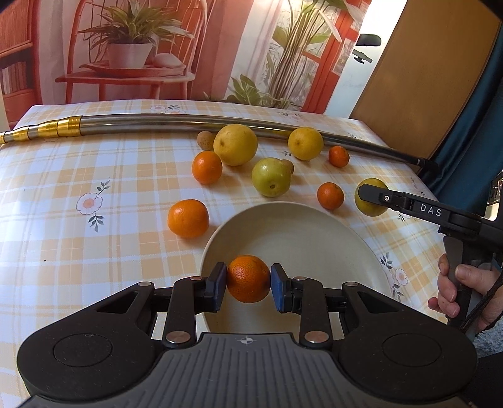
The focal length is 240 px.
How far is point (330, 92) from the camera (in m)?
0.76
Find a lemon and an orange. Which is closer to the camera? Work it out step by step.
Lemon: at (236, 143), depth ≈ 27.6 cm
Orange: at (248, 276), depth ≈ 13.8 cm
Comparison: 13.8 < 27.6
Closer to the camera: orange
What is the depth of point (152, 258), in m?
0.20
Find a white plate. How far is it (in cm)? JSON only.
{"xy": [311, 244], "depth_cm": 25.2}
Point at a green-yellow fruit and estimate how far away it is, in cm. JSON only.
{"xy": [369, 208], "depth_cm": 23.7}
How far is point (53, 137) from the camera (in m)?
0.25
